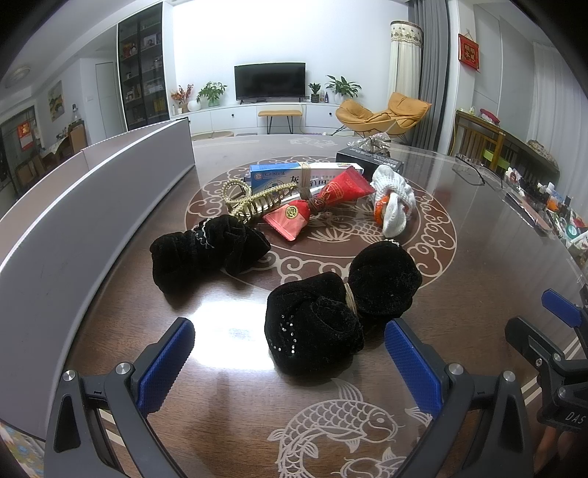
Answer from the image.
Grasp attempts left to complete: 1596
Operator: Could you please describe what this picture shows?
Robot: A gripper with blue pads is positioned over a dark wooden table holding black velvety bundles, a red tube and other small items, with a bright living room in the background.
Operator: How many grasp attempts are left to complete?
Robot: 1596 grasp attempts
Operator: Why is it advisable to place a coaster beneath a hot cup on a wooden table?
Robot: A coaster protects the wooden surface from heat marks and moisture stains.
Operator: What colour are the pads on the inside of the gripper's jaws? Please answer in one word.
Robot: Blue
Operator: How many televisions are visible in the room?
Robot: There is one television visible.
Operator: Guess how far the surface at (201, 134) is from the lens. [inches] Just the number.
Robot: 102.2
